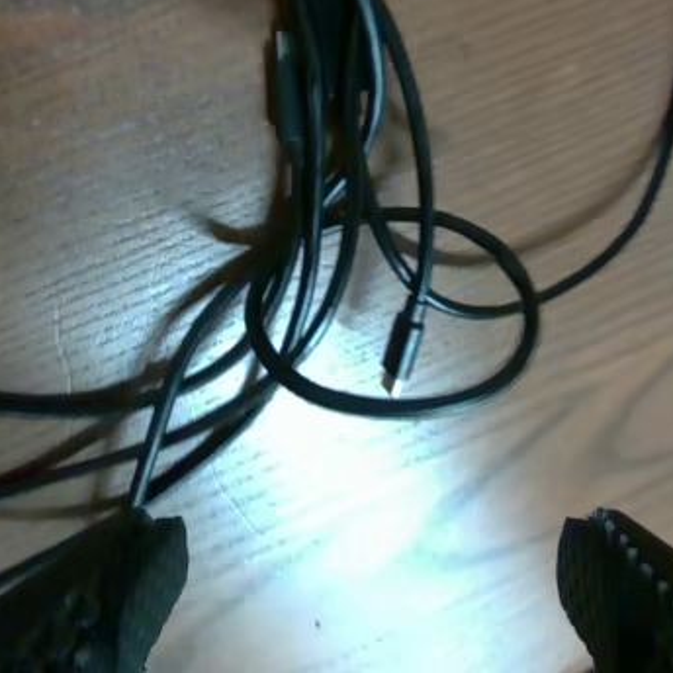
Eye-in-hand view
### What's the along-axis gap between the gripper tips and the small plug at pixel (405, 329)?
3.8 inches or so.

